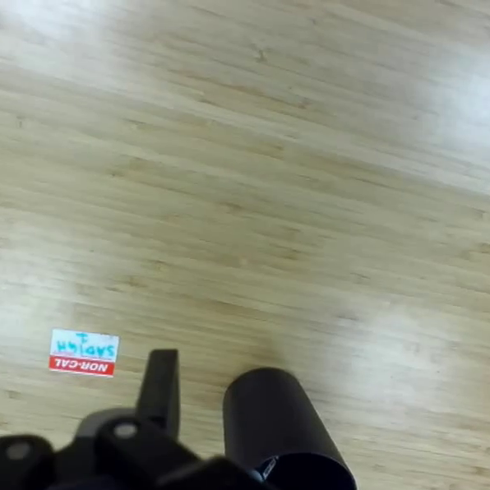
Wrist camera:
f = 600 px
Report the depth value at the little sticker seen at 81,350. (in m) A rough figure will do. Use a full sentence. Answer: The camera is separated from the little sticker seen at 81,350 by 0.48 m.
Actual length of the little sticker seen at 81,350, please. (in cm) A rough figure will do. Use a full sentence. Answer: The physical length of the little sticker seen at 81,350 comes to roughly 5 cm.
